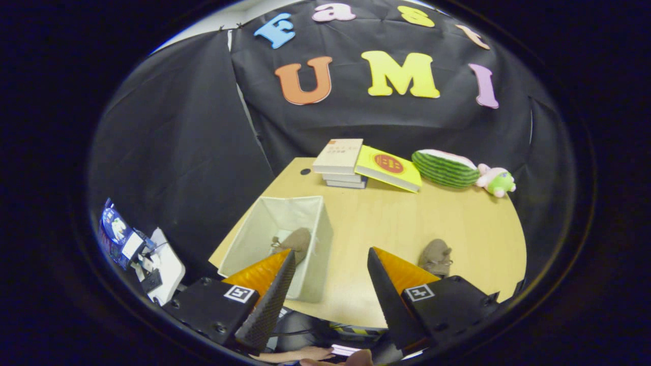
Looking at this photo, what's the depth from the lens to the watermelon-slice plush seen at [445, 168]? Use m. 0.508 m
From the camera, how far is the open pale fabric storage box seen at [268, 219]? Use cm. 46.4 cm
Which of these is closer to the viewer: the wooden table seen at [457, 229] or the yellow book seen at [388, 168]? the wooden table
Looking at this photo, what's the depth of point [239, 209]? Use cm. 101.7 cm
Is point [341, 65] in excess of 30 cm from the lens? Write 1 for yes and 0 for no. 1
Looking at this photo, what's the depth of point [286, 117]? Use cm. 87.8 cm
